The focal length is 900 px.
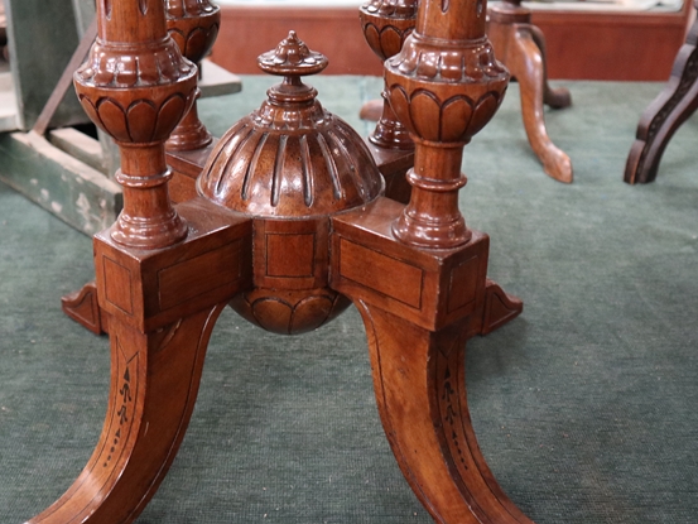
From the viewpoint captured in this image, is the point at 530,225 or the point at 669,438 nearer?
the point at 669,438

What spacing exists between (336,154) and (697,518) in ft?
1.87

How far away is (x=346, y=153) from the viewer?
788mm

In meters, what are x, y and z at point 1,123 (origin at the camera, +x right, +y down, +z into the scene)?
(-0.66, -0.26, 1.70)

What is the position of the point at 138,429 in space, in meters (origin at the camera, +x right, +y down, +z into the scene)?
(-0.19, 0.15, 0.79)

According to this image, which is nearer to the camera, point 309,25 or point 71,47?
point 71,47

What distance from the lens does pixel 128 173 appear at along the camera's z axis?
2.26ft

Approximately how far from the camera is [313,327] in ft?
2.73

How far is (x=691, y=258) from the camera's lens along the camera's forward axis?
5.31 feet

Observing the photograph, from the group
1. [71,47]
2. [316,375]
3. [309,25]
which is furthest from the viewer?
[309,25]

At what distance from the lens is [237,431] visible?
1092 millimetres

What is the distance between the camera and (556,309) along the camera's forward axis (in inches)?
55.9

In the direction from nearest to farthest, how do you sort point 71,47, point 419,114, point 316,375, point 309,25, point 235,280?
point 419,114
point 235,280
point 316,375
point 71,47
point 309,25

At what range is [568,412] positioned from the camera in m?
1.15

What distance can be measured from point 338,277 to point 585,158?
1.46 m

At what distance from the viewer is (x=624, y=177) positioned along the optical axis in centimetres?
198

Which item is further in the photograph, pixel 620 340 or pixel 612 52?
pixel 612 52

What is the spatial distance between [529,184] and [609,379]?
77 centimetres

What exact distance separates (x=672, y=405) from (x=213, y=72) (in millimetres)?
1113

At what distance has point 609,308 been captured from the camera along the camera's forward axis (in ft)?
4.68

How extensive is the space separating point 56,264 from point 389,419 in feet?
2.97

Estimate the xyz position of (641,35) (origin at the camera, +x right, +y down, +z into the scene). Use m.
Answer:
(0.93, -0.72, 2.97)

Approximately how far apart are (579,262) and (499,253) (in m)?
0.14
